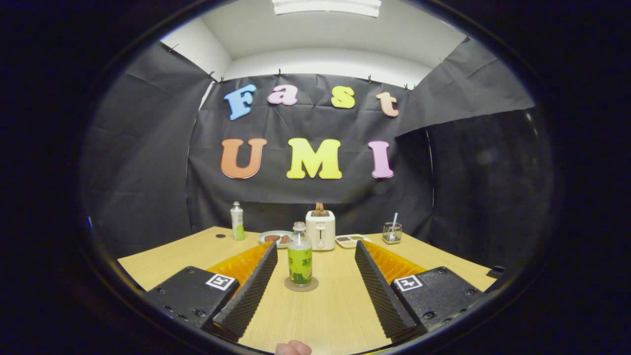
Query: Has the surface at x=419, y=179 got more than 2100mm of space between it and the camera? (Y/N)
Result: N.
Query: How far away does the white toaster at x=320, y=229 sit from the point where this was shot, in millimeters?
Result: 612
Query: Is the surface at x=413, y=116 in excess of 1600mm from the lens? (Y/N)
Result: N.
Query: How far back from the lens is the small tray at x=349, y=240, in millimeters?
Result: 705
